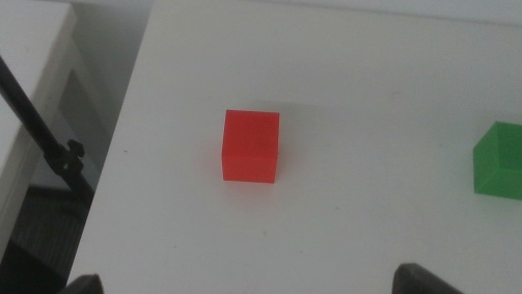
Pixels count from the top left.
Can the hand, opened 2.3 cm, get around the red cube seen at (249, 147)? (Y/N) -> N.
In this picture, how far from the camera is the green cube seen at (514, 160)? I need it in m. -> 0.410 m.
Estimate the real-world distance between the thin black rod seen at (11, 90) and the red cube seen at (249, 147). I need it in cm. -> 21.1 cm.
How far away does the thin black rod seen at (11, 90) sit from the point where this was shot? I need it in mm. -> 408 mm.
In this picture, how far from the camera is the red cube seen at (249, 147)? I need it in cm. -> 41.4 cm.
